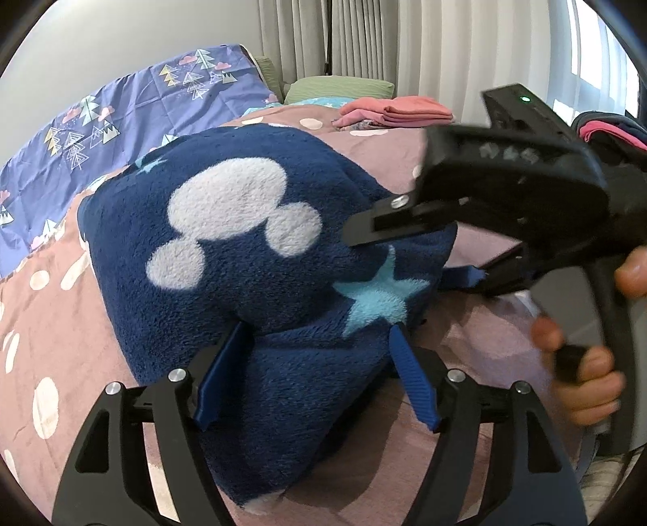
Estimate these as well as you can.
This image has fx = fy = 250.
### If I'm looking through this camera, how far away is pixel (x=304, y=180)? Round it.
approximately 0.13m

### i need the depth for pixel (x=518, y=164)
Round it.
approximately 0.06m

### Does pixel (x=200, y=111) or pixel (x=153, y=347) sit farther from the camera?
pixel (x=200, y=111)

